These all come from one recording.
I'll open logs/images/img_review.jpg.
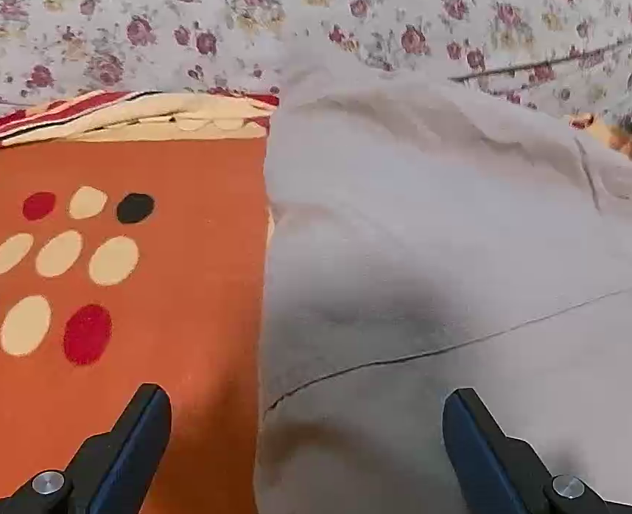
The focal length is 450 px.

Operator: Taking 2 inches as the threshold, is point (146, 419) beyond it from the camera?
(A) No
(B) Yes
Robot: (B)
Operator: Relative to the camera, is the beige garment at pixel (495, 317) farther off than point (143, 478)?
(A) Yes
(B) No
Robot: (A)
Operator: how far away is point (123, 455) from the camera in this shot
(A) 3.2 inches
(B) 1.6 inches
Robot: (A)
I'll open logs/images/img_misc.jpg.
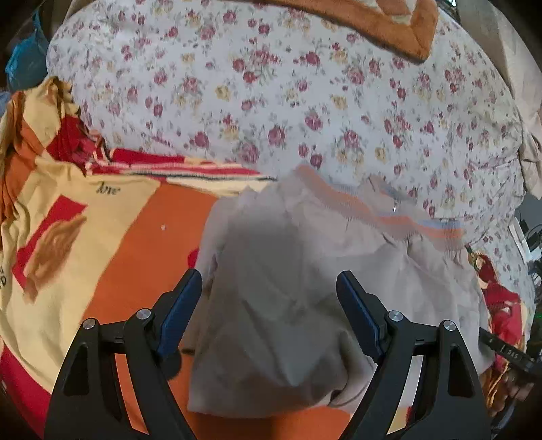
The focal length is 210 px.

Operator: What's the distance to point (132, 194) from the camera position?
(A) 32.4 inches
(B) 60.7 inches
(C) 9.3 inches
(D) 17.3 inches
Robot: (C)
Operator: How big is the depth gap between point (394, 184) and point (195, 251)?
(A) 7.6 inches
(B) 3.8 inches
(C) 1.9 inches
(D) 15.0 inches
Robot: (B)
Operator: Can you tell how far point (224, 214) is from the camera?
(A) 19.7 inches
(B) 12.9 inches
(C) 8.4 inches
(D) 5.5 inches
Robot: (C)
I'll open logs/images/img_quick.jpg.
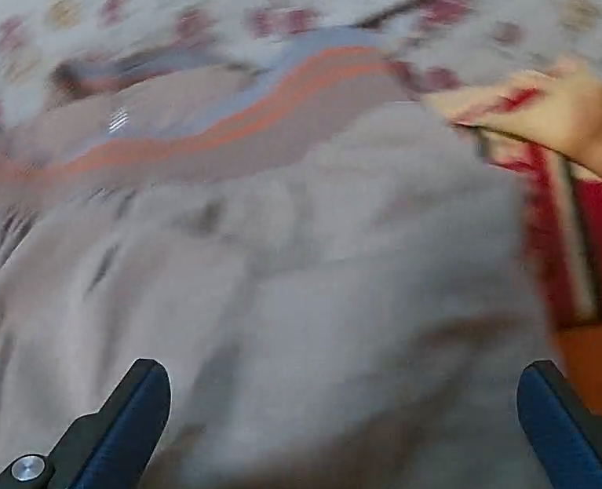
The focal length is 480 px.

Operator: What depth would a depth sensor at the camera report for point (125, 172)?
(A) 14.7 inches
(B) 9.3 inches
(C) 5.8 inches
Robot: (B)
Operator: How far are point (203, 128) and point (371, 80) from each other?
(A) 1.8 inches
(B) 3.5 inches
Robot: (B)
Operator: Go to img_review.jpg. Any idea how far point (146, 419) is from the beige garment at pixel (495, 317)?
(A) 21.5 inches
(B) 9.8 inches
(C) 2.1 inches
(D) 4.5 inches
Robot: (D)
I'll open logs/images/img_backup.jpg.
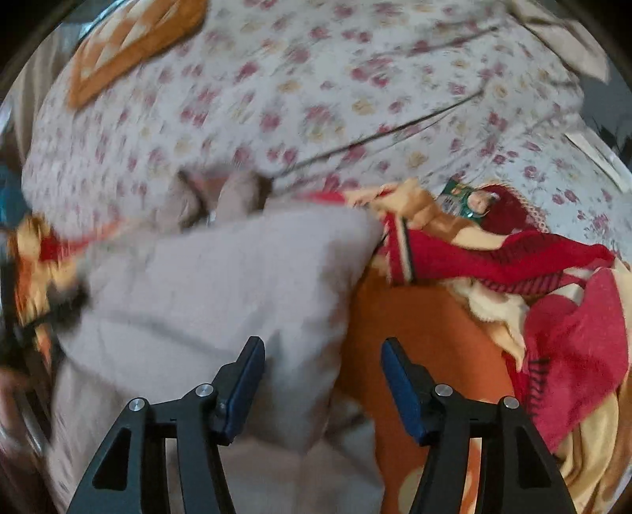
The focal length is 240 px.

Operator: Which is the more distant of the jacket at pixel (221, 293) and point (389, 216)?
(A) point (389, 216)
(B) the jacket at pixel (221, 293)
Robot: (A)
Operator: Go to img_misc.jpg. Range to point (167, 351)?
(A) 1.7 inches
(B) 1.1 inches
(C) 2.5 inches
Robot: (C)
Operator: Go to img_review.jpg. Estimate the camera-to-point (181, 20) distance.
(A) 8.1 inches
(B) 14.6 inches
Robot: (B)
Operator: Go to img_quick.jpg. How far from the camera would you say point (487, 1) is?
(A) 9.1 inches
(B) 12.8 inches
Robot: (A)
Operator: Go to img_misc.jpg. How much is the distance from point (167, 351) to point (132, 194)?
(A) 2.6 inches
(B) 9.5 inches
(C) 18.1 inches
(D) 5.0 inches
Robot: (B)
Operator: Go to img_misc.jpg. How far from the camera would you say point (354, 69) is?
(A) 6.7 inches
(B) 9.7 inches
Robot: (B)
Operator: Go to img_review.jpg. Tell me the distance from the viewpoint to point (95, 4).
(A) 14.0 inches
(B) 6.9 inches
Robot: (A)
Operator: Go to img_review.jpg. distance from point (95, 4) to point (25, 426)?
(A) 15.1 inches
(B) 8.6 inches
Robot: (A)
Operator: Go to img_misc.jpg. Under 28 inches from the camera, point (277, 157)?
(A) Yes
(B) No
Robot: (A)
